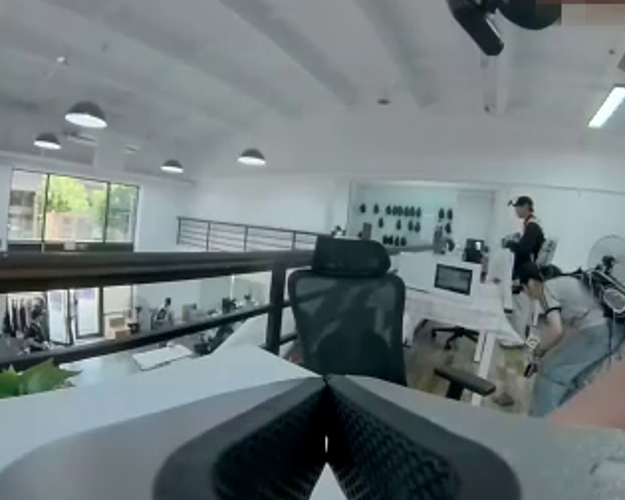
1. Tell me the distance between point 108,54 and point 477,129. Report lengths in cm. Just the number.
592.8
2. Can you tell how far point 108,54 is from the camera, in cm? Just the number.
341.8
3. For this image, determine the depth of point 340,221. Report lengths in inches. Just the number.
231.3
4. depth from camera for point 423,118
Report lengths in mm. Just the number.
4717
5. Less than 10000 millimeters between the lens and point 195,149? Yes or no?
Yes
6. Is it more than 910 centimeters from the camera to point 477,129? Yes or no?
No
